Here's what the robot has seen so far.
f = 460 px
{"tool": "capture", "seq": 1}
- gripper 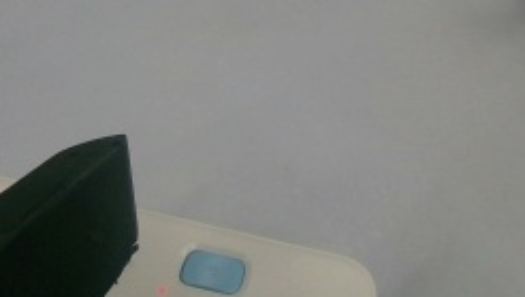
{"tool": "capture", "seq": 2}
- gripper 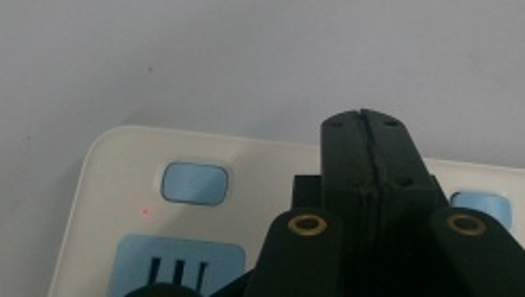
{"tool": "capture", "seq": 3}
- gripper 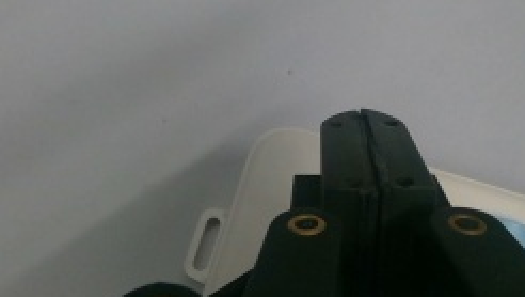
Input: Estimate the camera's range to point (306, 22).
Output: Approximately 18.2 centimeters
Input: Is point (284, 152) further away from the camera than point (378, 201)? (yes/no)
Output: Yes
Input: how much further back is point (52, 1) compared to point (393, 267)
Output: Approximately 10.0 centimeters
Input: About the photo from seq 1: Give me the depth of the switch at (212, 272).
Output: Approximately 14.5 centimeters
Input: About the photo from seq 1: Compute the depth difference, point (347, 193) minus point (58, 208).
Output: Approximately 13.4 centimeters
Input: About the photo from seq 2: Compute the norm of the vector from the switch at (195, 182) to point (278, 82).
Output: Approximately 5.9 centimeters
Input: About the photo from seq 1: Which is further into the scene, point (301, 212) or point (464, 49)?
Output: Point (464, 49)
